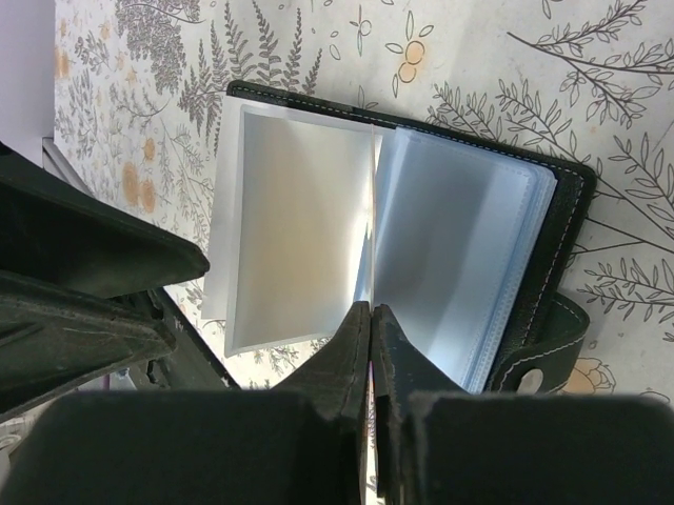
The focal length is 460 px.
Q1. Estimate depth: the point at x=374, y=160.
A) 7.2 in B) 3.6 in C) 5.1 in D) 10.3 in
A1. A) 7.2 in

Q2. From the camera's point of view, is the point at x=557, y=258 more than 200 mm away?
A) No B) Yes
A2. A) No

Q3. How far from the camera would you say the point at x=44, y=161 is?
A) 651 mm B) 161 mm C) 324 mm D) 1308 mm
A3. A) 651 mm

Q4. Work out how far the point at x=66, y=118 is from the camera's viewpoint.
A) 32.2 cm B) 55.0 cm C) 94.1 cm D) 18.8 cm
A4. B) 55.0 cm

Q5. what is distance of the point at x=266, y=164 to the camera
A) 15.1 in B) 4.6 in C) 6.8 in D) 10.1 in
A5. C) 6.8 in

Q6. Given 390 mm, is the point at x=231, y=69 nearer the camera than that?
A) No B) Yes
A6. B) Yes

